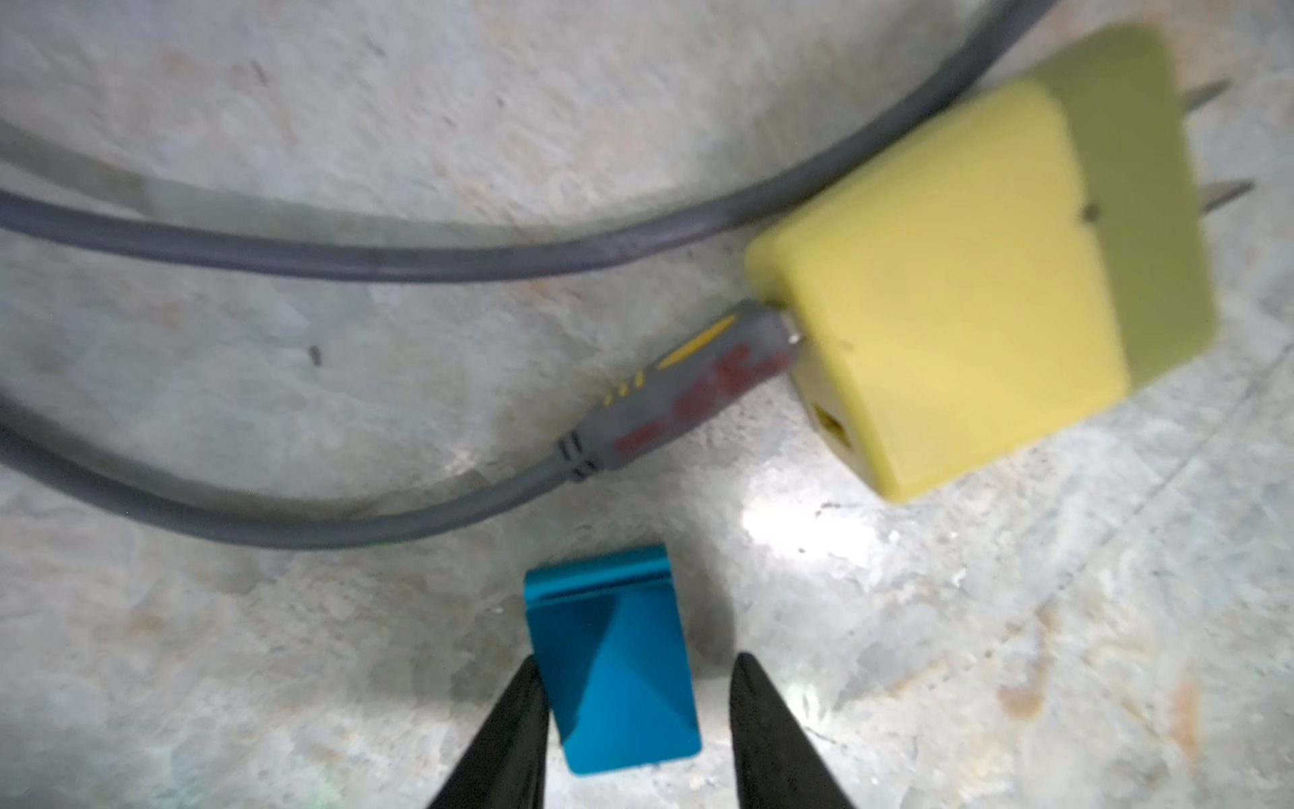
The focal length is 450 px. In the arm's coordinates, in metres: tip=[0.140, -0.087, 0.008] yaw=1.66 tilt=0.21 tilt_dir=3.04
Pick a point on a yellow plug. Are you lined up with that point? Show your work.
Yellow plug: at (979, 279)
Where the gripper would land: (638, 670)
Error right in the image ≈ 0.042 m
Error up in the image ≈ 0.074 m
Image right, in the arm's axes = (cos(yaw), sin(yaw)) = (cos(1.66), sin(1.66)) = (-0.089, 0.996)
Image up, in the arm's axes = (-sin(yaw), cos(yaw)) = (-0.996, -0.089)
Move = error right × image right + error up × image up = 0.042 × (-0.089, 0.996) + 0.074 × (-0.996, -0.089) = (-0.077, 0.035) m
New position = tip + move = (0.140, -0.087) + (-0.077, 0.035) = (0.063, -0.052) m
Distance to move = √((-0.077)² + 0.035²) = 0.085 m
Lined up (within 0.02 m)? 0.085 ≥ 0.02, so no
